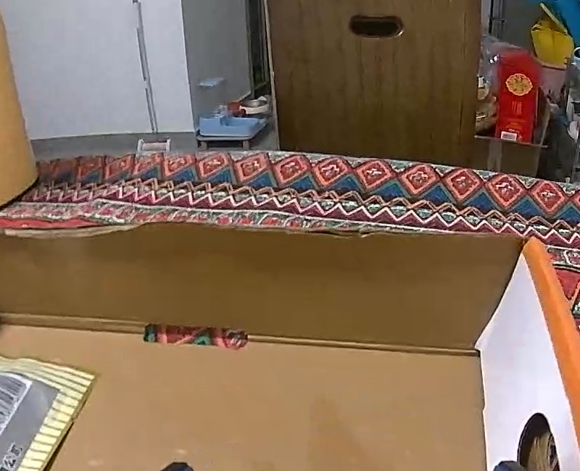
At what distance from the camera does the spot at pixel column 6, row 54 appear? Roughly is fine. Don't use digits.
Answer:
Eighteen inches
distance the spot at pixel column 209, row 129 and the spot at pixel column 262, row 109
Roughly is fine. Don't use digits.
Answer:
Fifteen inches
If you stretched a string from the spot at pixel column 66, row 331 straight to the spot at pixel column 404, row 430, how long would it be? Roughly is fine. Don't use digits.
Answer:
Eight inches
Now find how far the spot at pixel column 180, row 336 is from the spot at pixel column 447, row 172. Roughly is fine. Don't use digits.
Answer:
Eleven inches
